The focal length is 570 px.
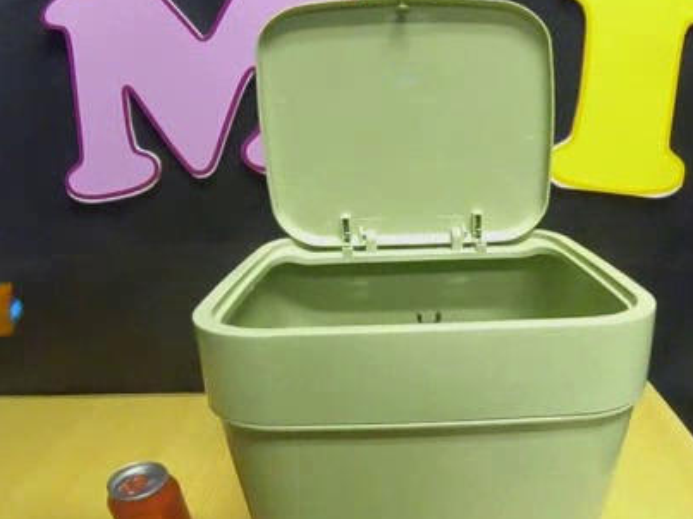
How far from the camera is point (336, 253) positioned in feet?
1.260

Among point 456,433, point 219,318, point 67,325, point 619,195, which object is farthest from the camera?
point 67,325

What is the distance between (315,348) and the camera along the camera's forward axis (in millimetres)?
202

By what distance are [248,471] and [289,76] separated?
278 millimetres

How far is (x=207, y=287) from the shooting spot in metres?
0.638

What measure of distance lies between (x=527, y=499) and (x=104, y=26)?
59.7 centimetres

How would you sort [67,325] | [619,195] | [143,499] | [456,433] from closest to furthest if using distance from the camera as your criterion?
[456,433], [143,499], [619,195], [67,325]

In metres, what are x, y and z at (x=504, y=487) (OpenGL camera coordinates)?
(0.069, -0.110, -0.213)

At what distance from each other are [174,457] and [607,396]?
540mm

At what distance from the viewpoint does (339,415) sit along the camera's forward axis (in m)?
0.207

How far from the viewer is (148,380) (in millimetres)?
731

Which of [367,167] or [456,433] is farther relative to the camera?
[367,167]

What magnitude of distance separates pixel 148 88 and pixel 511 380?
49.2cm

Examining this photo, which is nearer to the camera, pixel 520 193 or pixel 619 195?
pixel 520 193

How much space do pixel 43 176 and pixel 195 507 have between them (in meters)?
0.451

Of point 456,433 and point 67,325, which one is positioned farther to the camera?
point 67,325

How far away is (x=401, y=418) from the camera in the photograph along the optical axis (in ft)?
0.673

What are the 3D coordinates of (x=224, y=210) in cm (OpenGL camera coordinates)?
(-12.9, 6.4, -58.3)

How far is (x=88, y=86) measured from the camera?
1.704ft

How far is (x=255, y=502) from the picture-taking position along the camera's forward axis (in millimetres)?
234

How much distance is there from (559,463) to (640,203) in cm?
43.4

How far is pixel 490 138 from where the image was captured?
35.7 centimetres

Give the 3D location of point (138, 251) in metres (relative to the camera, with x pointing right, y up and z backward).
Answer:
(-0.240, 0.020, -0.613)
